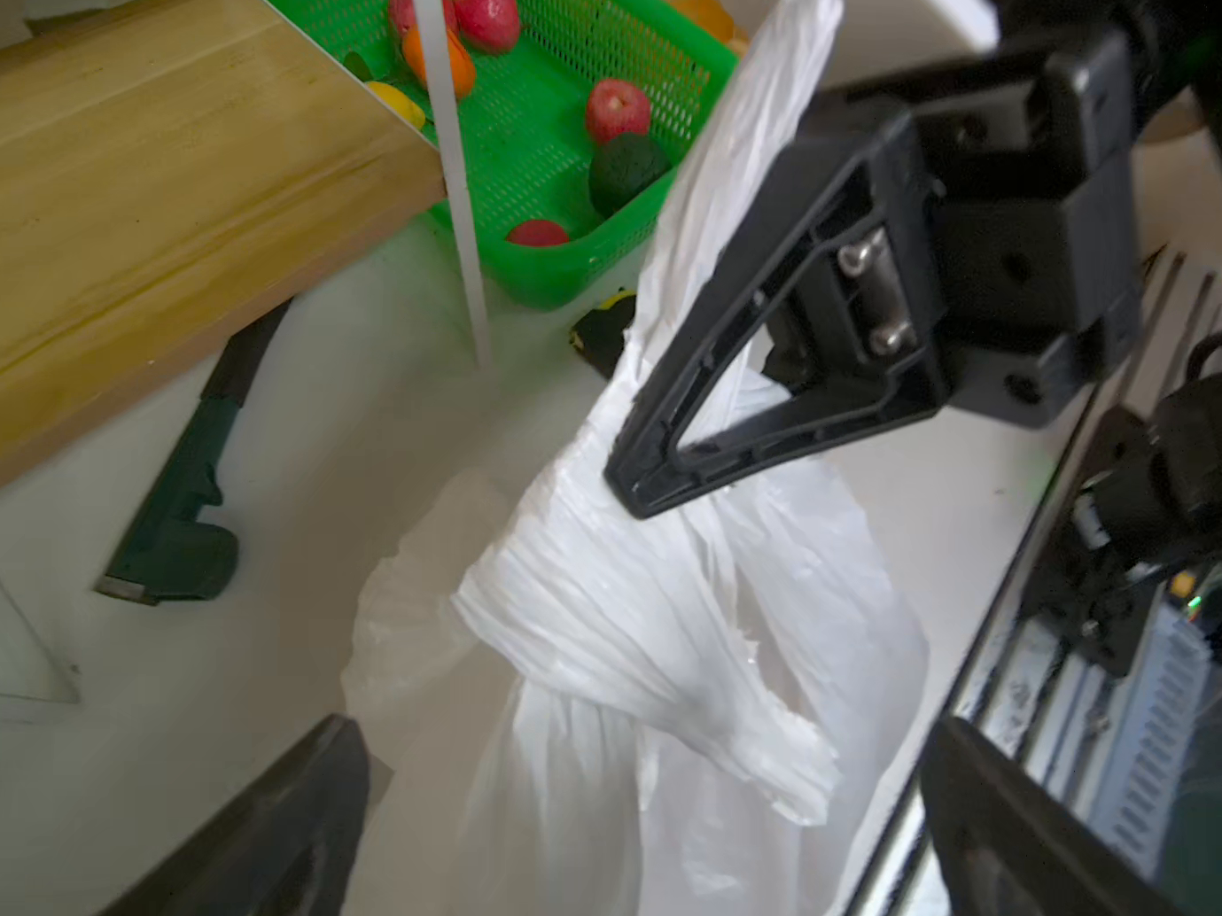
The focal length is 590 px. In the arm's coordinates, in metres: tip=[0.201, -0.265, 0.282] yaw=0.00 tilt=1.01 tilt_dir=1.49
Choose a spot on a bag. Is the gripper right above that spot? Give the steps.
Bag: pixel (634, 714)
Where the gripper would land: (615, 768)
Gap right in the image ≈ 0.002 m
Gap up in the image ≈ 0.009 m
Image right, in the arm's axes = (cos(yaw), sin(yaw)) = (cos(0.00), sin(0.00)) = (1.000, 0.000)
Image up, in the arm's axes = (-sin(yaw), cos(yaw)) = (0.000, 1.000)
Move = gap right * image right + gap up * image up = 0.002 * (1.000, 0.000) + 0.009 * (0.000, 1.000) = (0.002, 0.009) m
Goal = tip + move = (0.201, -0.265) + (0.002, 0.009) = (0.203, -0.256) m
Distance to move = sqrt(0.002^2 + 0.009^2) = 0.009 m
Lined up (within 0.02 m)? 0.009 < 0.02, so yes
